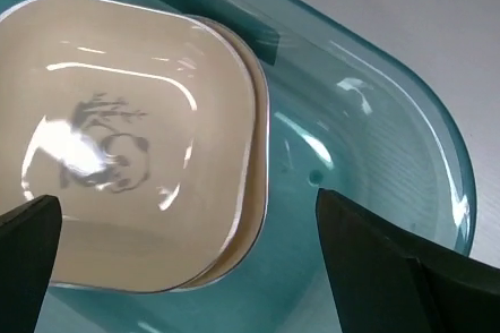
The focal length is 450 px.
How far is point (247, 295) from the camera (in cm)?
28.4
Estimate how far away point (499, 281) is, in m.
0.07
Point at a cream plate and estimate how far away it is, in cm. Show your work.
Location: (114, 108)
Edges: (77, 284), (126, 4)
Apparent size = √((126 − 77)² + (284 − 4)²) = 284 px
Physical size ≈ 14.6 cm
Depth = focal length × physical size ÷ apparent size = 450 × 14.6 ÷ 284 = 23.1 cm
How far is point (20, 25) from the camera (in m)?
0.23
